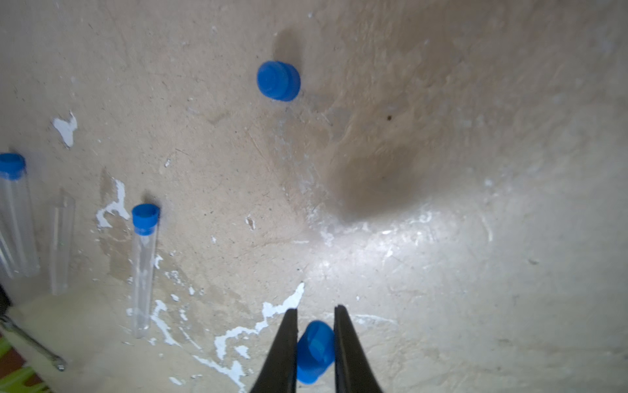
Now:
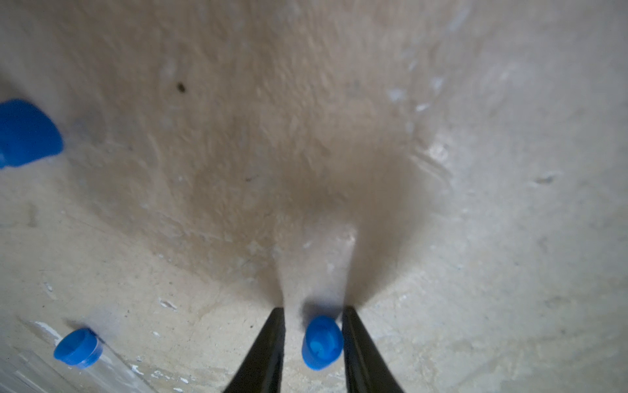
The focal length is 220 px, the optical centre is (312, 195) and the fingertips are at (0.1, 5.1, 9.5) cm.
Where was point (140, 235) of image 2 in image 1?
[283, 170]
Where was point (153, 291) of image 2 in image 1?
[250, 208]
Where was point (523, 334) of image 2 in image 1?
[475, 360]
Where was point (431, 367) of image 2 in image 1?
[401, 363]
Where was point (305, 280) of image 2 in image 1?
[365, 254]
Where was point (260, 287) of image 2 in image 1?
[331, 243]
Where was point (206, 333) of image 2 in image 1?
[256, 259]
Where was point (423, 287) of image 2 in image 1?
[435, 295]
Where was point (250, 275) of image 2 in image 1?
[332, 232]
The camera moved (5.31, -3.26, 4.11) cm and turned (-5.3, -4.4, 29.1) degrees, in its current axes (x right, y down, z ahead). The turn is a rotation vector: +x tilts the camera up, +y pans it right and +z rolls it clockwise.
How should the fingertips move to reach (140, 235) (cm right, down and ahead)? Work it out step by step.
Same point in image 1: (283, 170)
Lens distortion: small
With the camera's turn undone = (283, 170) rotated by (5.3, 4.4, -29.1) degrees = (286, 164)
Parallax in x = 286 − 140 = 146 px
Pixels from centre = 286 − 312 = -26 px
Depth = (focal length × move right − pixels from centre × move ahead) ÷ parallax = (220 × 5.31 − (-26) × 4.11) ÷ 146 = (1168.2 − (-106.86)) ÷ 146 = 1275.06 ÷ 146 = 8.7 cm
Right of the camera = (x − centre x) × depth ÷ focal length = (140 − 312) × 8.7 ÷ 220 = -6.8 cm
Down from the camera = (y − centre y) × depth ÷ focal length = (235 − 195) × 8.7 ÷ 220 = 1.6 cm
From the fingertips = (right, down, depth) − fingertips = (-6.8, 1.6, 8.7) − (0.1, 5.1, 9.5) = (-6.9, -3.5, -0.8) cm
Would closing now pinch that exact spot? no
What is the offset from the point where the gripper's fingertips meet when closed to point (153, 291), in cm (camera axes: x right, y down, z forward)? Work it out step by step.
Same point in image 1: (250, 208)
Lens distortion: small
With the camera's turn undone = (250, 208) rotated by (5.3, 4.4, -29.1) degrees = (276, 212)
Parallax in x = 276 − 153 = 123 px
Pixels from centre = 276 − 312 = -36 px
Depth = (focal length × move right − pixels from centre × move ahead) ÷ parallax = (220 × 5.31 − (-36) × 4.11) ÷ 123 = (1168.2 − (-147.96)) ÷ 123 = 1316.16 ÷ 123 = 10.7 cm
Right of the camera ≈ -7.8 cm
Down from the camera ≈ 4.4 cm
From the fingertips = (right, down, depth) − fingertips = (-7.8, 4.4, 10.7) − (0.1, 5.1, 9.5) = (-7.9, -0.7, 1.2) cm
Would closing now pinch that exact spot? no
